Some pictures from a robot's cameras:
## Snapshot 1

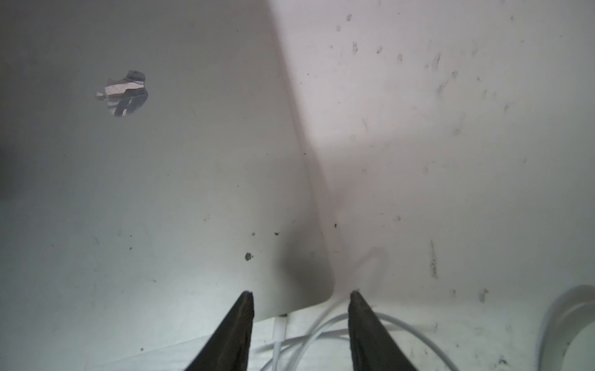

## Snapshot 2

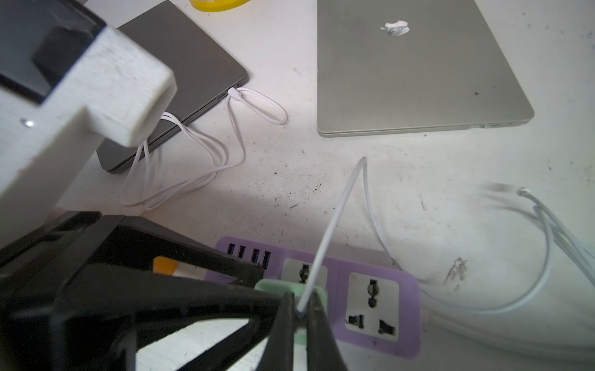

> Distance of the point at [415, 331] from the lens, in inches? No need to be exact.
The point at [415, 331] lies at roughly 5 inches from the camera.
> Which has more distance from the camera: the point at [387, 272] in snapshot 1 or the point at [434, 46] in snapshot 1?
Comparing the point at [434, 46] in snapshot 1 with the point at [387, 272] in snapshot 1, the object at greater depth is the point at [434, 46] in snapshot 1.
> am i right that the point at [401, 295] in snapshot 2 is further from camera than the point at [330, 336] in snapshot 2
yes
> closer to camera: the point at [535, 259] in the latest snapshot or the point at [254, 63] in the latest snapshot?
Between the point at [535, 259] in the latest snapshot and the point at [254, 63] in the latest snapshot, the lens is nearest to the point at [535, 259] in the latest snapshot.
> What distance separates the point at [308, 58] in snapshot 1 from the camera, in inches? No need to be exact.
The camera sees the point at [308, 58] in snapshot 1 at a depth of 6 inches.
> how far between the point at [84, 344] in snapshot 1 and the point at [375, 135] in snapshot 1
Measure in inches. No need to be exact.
The straight-line distance between the point at [84, 344] in snapshot 1 and the point at [375, 135] in snapshot 1 is 8 inches.
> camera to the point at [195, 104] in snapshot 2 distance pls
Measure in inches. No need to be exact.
From the lens, the point at [195, 104] in snapshot 2 is about 11 inches away.
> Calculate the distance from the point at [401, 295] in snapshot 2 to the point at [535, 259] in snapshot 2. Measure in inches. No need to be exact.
The distance from the point at [401, 295] in snapshot 2 to the point at [535, 259] in snapshot 2 is 5 inches.
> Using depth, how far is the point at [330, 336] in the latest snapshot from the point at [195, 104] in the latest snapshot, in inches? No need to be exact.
The straight-line distance between the point at [330, 336] in the latest snapshot and the point at [195, 104] in the latest snapshot is 12 inches.
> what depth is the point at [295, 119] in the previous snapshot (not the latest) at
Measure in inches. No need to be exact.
From where the picture was taken, the point at [295, 119] in the previous snapshot (not the latest) is about 6 inches away.
